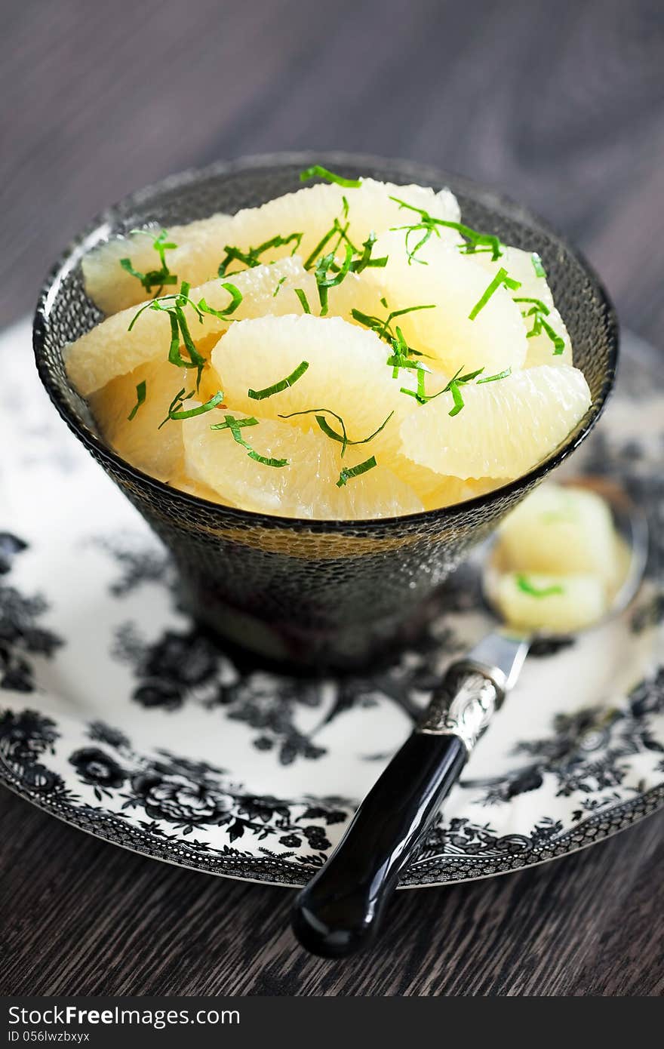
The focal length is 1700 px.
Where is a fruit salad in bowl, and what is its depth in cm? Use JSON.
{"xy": [324, 385], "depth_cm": 33.4}
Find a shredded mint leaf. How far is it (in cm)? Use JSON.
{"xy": [343, 426], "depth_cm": 33.9}
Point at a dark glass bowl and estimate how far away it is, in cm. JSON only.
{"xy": [306, 556], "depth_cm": 35.1}
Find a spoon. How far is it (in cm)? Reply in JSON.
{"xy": [435, 763], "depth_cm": 34.8}
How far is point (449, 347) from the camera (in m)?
0.35
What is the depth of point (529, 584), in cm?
41.8
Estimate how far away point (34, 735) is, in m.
0.36
